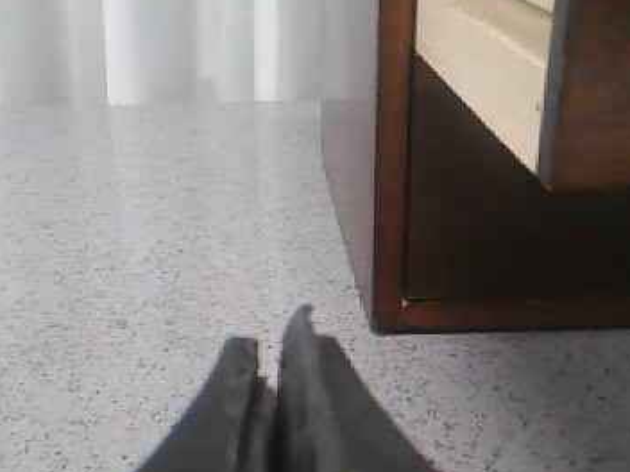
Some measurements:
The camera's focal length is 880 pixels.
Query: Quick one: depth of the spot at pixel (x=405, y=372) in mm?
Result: About 328 mm
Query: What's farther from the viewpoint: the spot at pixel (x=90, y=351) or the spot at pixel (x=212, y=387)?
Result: The spot at pixel (x=90, y=351)
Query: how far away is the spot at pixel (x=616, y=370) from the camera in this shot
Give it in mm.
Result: About 332 mm
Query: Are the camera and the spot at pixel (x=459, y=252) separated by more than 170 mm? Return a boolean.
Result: True
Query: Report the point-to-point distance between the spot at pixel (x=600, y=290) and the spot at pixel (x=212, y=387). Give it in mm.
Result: About 283 mm
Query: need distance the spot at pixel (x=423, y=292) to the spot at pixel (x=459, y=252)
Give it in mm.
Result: About 21 mm
